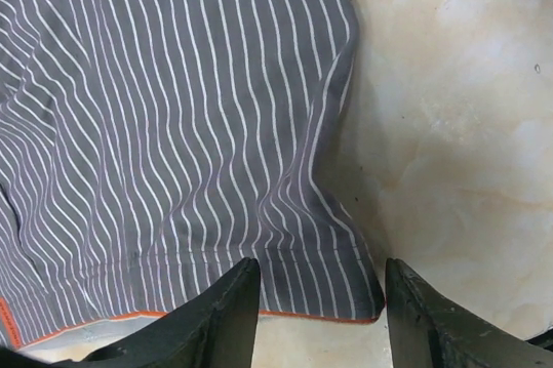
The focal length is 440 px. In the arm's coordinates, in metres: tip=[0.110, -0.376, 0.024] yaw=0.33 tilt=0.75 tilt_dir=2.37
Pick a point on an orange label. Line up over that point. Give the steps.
Orange label: at (4, 311)
Where the gripper would land: (324, 268)
Gap right in the picture ≈ -0.207 m
Gap up in the picture ≈ -0.059 m
Picture right, in the arm's axes = (cos(yaw), sin(yaw)) = (cos(0.33), sin(0.33)) = (0.946, 0.324)
Picture up, in the arm's axes = (-sin(yaw), cos(yaw)) = (-0.324, 0.946)
Move = gap right × picture right + gap up × picture up = -0.207 × (0.946, 0.324) + (-0.059) × (-0.324, 0.946) = (-0.177, -0.123) m
Target = tip + move = (0.110, -0.376) + (-0.177, -0.123) = (-0.067, -0.499) m
Distance to move = √((-0.177)² + (-0.123)²) = 0.216 m
Lined up before the move (within 0.02 m)? 0.216 ≥ 0.02, so no
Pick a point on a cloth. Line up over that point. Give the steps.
Cloth: at (113, 99)
Where the gripper would land: (324, 268)
Gap right in the picture ≈ -0.100 m
Gap up in the picture ≈ 0.057 m
Picture right, in the arm's axes = (cos(yaw), sin(yaw)) = (cos(0.33), sin(0.33)) = (0.946, 0.324)
Picture up, in the arm's axes = (-sin(yaw), cos(yaw)) = (-0.324, 0.946)
Move = gap right × picture right + gap up × picture up = -0.100 × (0.946, 0.324) + 0.057 × (-0.324, 0.946) = (-0.113, 0.022) m
Target = tip + move = (0.110, -0.376) + (-0.113, 0.022) = (-0.003, -0.354) m
Distance to move = √((-0.113)² + 0.022²) = 0.115 m
Lined up before the move (within 0.02 m)? 0.115 ≥ 0.02, so no
